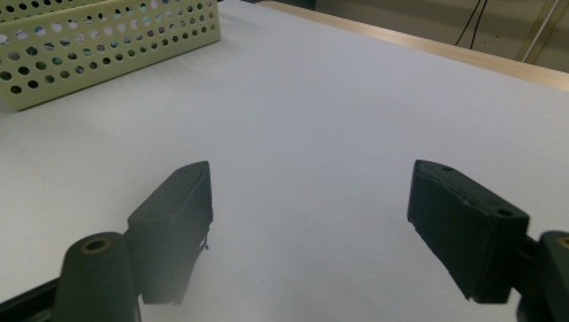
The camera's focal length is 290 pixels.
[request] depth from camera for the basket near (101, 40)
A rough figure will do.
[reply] approx. 32 cm
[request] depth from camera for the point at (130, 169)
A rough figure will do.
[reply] approx. 24 cm
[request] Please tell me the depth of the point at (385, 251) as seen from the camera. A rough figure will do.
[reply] approx. 18 cm
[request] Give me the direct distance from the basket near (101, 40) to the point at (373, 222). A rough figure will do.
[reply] approx. 34 cm
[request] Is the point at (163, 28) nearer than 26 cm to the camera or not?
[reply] no
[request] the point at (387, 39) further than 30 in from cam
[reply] no
